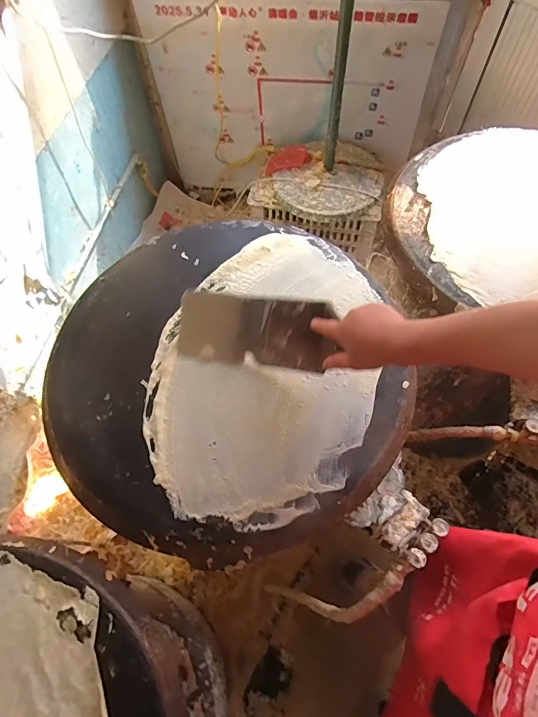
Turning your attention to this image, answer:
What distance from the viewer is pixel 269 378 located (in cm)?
67.6

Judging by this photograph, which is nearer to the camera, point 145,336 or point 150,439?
point 150,439

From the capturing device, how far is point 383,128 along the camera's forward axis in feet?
5.201

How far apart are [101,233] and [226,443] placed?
121.0 centimetres

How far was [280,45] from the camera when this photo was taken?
1379 millimetres

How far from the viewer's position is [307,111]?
160.7 centimetres

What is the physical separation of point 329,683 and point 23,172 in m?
1.589

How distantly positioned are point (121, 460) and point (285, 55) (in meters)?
1.450

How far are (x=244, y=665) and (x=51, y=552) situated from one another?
80.5 centimetres

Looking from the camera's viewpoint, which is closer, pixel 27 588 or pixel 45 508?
pixel 27 588

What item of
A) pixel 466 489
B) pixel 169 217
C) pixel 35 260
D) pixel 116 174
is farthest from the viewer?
pixel 169 217

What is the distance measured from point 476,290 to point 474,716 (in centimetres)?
64.0

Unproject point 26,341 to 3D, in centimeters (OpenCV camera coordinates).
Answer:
(-71.7, -5.1, 121.7)

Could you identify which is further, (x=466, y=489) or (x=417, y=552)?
(x=466, y=489)

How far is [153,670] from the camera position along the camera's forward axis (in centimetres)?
52.6

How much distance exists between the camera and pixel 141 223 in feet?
5.899

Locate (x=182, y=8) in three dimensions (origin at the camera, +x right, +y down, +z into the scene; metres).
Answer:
(-0.280, -1.130, 1.332)

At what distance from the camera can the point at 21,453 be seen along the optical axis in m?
1.289

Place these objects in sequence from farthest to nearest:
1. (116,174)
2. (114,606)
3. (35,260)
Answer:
1. (116,174)
2. (35,260)
3. (114,606)

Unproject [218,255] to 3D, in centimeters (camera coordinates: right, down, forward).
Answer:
(-10.3, -20.8, 83.4)

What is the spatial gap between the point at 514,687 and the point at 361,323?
1.241ft

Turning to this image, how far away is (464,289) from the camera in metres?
0.782

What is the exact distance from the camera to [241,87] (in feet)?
5.033
